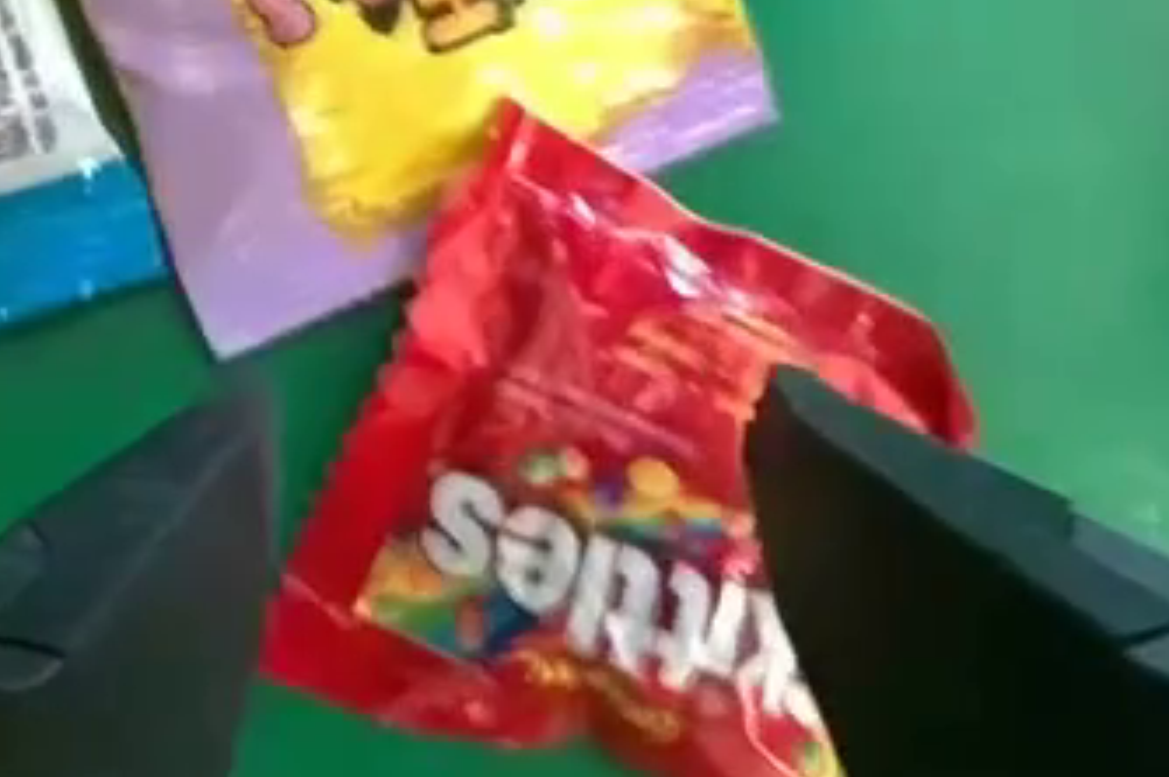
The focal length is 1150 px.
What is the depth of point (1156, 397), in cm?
16.7
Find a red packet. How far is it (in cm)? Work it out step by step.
Pixel: (519, 603)
Edges: (565, 739), (758, 239)
Size in pixels = √((758 - 565)² + (739 - 239)²) = 536 px
Real size ≈ 6.6 cm
Depth = focal length · real size / size in pixels = 1150 · 6.6 / 536 = 14.2 cm
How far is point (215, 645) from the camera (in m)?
0.081
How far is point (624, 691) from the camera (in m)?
0.133
